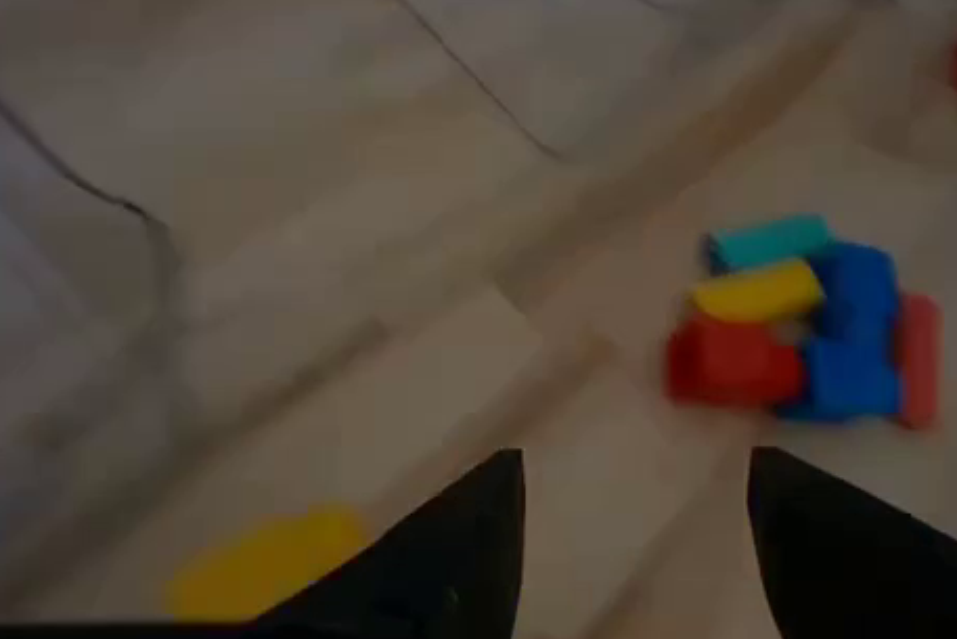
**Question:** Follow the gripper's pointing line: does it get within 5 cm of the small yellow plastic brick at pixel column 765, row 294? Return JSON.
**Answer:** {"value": false}

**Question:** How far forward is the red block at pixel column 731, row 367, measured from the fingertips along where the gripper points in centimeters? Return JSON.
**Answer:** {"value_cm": 18.2}

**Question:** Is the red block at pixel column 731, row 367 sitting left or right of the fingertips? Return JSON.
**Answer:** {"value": "right"}

